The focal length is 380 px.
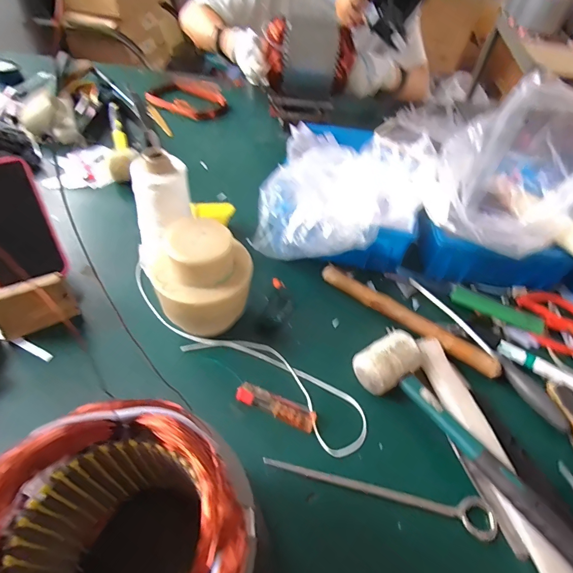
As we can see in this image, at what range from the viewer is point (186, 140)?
76.7cm

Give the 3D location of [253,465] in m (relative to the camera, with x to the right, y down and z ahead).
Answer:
(-0.032, 0.177, 0.380)

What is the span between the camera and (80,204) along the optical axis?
2.148ft

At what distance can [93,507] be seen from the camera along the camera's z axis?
293 millimetres

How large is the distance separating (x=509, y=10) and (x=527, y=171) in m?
1.181

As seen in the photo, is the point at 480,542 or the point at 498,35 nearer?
the point at 480,542

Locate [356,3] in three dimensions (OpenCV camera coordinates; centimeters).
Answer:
(14.4, -58.6, 79.5)

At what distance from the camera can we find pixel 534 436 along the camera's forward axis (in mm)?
411

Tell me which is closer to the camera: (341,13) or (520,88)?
(520,88)

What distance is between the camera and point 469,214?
47.6 cm

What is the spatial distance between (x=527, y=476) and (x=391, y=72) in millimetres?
815

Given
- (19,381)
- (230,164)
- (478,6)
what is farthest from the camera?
(478,6)

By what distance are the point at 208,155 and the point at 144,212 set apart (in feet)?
1.115

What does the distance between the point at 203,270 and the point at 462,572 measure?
0.374 metres

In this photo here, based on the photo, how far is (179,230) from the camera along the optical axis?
40.9 centimetres

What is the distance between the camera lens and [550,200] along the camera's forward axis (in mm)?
520

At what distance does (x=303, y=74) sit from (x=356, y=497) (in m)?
0.808

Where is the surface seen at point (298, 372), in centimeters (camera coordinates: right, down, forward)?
(1.4, 10.1, 45.3)

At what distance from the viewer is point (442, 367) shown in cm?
44.9

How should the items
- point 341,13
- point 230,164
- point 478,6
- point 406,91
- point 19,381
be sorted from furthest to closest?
point 478,6, point 406,91, point 341,13, point 230,164, point 19,381

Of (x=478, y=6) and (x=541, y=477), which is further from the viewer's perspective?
(x=478, y=6)

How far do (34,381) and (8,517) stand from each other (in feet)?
0.854

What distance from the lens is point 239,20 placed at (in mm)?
934
